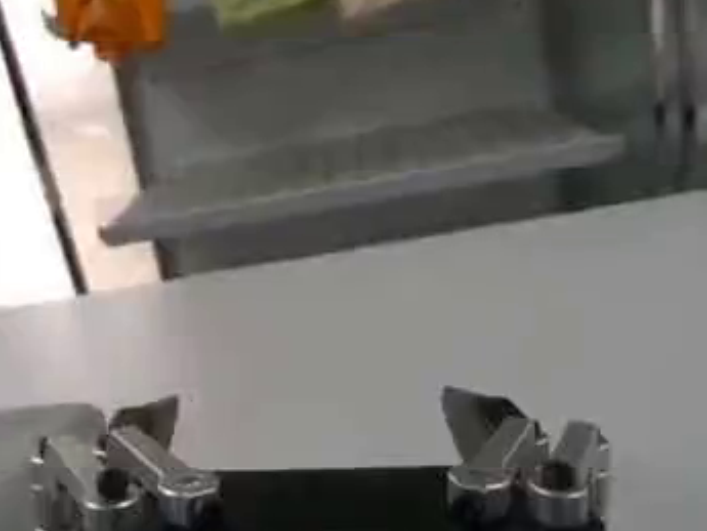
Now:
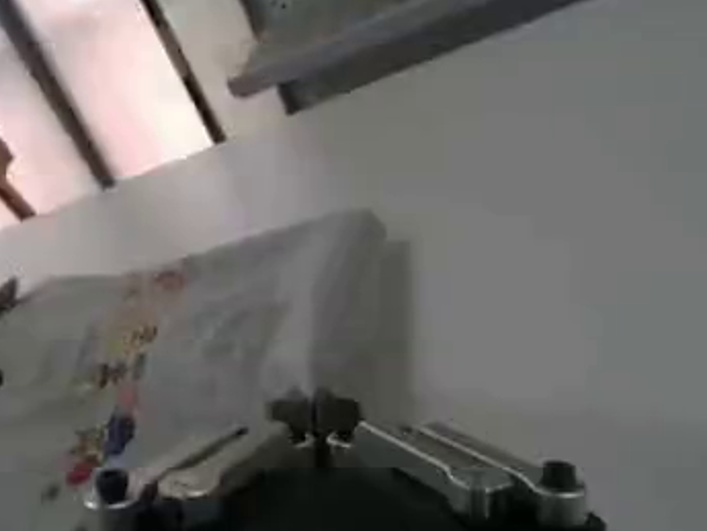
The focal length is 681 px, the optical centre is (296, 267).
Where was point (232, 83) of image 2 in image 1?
[104, 231]
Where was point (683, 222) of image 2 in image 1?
[327, 461]
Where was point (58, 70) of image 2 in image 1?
out of view
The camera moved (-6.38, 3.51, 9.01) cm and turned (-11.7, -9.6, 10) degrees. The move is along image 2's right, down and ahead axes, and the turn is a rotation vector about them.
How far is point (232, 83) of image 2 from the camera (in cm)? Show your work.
Same point in image 1: (104, 231)
Lens distortion: small
Corrected for the turn = (104, 231) rotated by (11.7, 9.6, -10) degrees = (204, 116)
Shift in y = 116 - 83 = 33 px
Pixels from centre = 116 - 267 = -151 px
Depth = (focal length × move down - pixels from centre × move ahead) / shift = (681 × 3.51 - (-151) × 9.01) / 33 = (2390.31 - (-1360.51)) / 33 = 3750.82 / 33 = 113.7 cm
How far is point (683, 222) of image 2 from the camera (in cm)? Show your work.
Same point in image 1: (327, 461)
Lens distortion: small
Corrected for the turn = (327, 461) rotated by (11.7, 9.6, -10) degrees = (461, 302)
Shift in x = 461 - 683 = -222 px
Pixels from centre = 461 - 296 = 165 px
Depth = (focal length × move right - pixels from centre × move ahead) / shift = (681 × (-6.38) - 165 × 9.01) / (-222) = (-4344.78 - 1486.65) / (-222) = -5831.43 / (-222) = 26.3 cm
